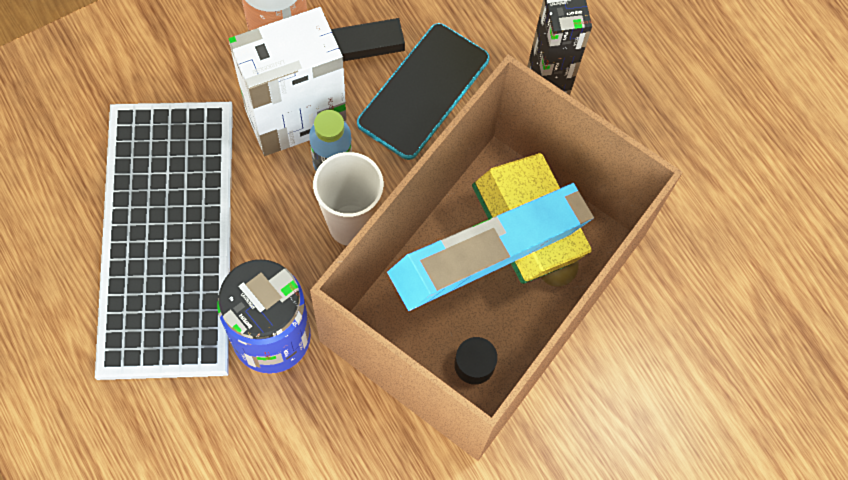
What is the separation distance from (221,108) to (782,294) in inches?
24.65

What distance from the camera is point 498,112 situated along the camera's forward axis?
1.226 meters

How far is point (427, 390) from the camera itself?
3.461 ft

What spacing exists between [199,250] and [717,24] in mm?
635

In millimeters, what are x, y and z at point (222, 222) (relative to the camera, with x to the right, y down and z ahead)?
(-210, -18, 1225)

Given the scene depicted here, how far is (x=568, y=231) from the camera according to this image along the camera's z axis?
3.652 feet

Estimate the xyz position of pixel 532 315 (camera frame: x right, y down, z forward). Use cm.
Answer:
(11.2, 7.8, 121.3)

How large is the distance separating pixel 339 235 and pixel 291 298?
147 mm

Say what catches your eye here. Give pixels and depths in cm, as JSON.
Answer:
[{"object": "keyboard", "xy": [165, 241], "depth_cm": 121.6}, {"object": "cup", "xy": [348, 193], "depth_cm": 122.3}]

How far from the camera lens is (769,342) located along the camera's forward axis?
1214 mm

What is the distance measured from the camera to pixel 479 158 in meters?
1.272

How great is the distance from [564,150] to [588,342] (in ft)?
0.650

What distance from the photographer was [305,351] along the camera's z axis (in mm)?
1185

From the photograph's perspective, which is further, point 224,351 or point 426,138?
point 426,138

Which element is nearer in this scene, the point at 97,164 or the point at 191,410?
the point at 191,410

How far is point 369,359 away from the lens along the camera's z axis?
1.111 metres

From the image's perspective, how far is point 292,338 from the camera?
1.104 m
